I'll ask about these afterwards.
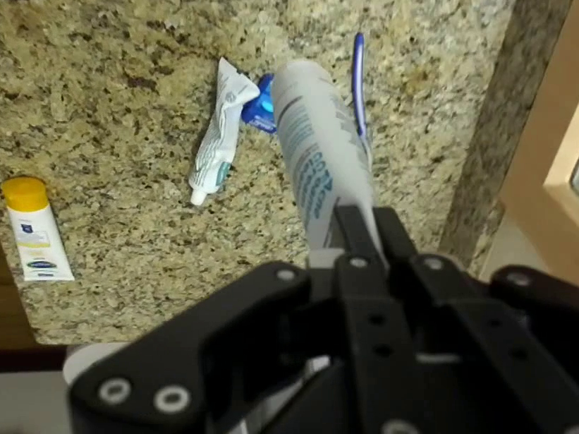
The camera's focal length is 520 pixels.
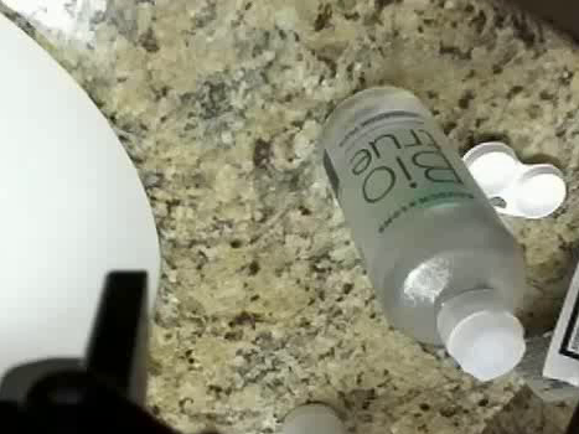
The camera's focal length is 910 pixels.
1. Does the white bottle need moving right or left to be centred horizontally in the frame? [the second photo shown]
left
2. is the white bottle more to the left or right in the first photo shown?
left
